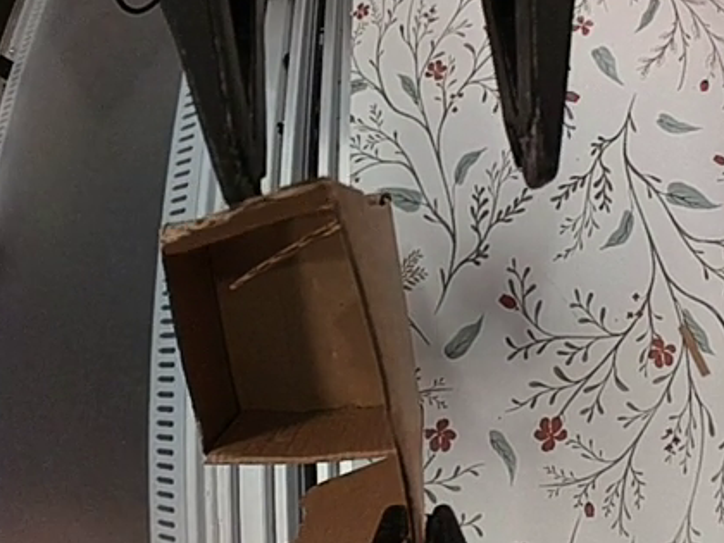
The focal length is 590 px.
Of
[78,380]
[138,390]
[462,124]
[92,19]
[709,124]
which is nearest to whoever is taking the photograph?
[709,124]

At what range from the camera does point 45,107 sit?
0.614m

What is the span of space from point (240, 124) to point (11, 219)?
62.0 cm

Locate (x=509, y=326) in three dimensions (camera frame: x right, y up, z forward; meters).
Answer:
(0.083, -0.032, 0.324)

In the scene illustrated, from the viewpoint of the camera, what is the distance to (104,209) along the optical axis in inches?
20.03

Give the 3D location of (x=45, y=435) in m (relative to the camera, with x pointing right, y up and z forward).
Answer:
(-0.298, -0.157, 0.487)

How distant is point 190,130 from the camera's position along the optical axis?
18.80 inches

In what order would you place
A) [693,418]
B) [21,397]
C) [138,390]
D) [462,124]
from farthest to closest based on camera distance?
[21,397]
[138,390]
[462,124]
[693,418]

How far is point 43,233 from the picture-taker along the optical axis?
552mm

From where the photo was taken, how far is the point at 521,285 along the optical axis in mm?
326

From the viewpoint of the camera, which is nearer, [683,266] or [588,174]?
[683,266]

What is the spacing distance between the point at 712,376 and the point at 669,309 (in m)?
0.044

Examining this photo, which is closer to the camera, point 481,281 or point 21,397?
point 481,281

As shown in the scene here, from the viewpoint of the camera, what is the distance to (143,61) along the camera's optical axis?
539 mm

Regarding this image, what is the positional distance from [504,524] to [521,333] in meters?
0.109

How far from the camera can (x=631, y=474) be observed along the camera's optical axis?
275 millimetres

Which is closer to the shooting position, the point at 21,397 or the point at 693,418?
the point at 693,418

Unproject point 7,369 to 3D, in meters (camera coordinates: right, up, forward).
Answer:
(-0.370, -0.107, 0.536)

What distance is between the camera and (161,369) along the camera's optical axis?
1.418 feet

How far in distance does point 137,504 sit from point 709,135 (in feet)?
1.560

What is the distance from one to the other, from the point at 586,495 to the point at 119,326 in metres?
0.375

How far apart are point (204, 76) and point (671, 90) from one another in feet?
1.008

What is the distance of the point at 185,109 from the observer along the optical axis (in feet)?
1.600
